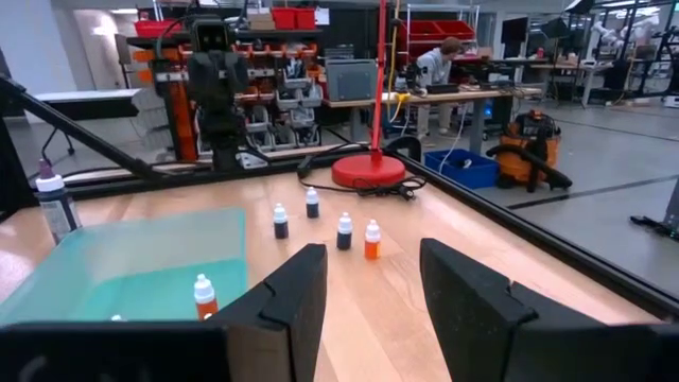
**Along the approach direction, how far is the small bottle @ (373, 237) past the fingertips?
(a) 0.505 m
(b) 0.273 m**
(b)

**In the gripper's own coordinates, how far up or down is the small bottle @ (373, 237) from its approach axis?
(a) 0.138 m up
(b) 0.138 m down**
(b)

